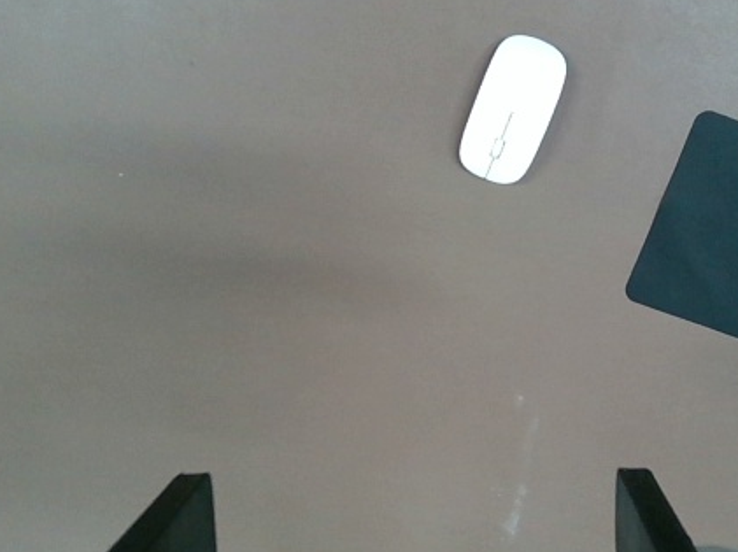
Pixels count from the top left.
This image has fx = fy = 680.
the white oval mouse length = 11.2 centimetres
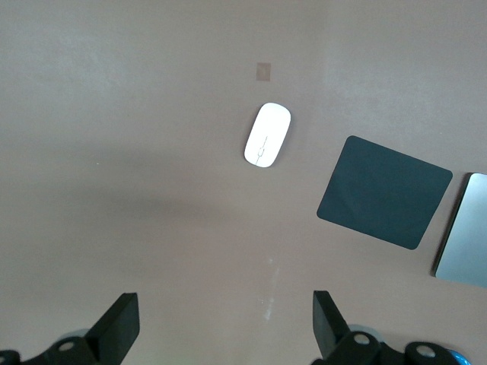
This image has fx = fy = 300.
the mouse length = 11.2 centimetres
